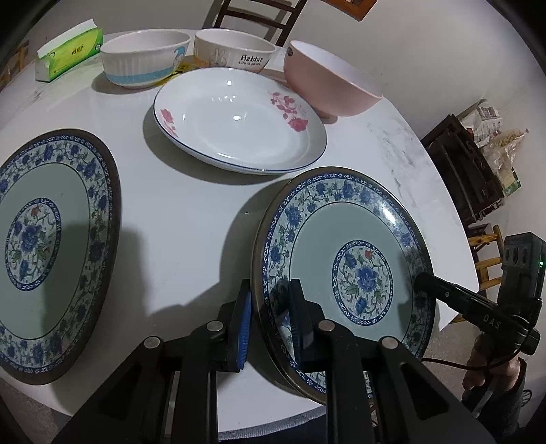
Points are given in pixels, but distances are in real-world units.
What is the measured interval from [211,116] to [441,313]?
39.0 centimetres

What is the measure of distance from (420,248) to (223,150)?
0.221m

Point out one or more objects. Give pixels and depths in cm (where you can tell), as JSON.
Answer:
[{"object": "green tissue pack", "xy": [68, 50]}, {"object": "white marble table", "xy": [191, 219], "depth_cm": 13.9}, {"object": "rabbit bowl", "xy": [235, 51]}, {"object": "blue-striped bowl", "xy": [143, 58]}, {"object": "gripped blue-patterned plate", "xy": [345, 270], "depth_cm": 15.7}, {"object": "pink bowl", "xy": [331, 82], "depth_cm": 18.6}]

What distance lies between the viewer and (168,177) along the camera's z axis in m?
0.144

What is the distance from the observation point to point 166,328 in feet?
0.343

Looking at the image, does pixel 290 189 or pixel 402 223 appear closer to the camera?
pixel 290 189

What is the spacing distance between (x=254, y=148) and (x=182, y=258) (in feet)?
0.390

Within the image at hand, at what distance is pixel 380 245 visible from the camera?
0.181 metres

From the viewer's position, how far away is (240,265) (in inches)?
5.50

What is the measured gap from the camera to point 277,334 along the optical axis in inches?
4.15

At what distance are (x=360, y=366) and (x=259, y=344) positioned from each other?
0.274 ft

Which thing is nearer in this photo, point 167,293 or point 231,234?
point 167,293

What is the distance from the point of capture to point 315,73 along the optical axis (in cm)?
18.5

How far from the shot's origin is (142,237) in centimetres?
12.0

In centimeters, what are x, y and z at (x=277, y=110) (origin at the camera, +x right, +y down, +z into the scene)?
(0.7, -14.6, 22.1)

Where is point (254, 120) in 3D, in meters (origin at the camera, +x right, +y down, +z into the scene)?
(-0.019, -0.123, 0.207)

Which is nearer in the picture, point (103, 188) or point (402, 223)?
point (103, 188)

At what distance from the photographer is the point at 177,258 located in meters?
0.125
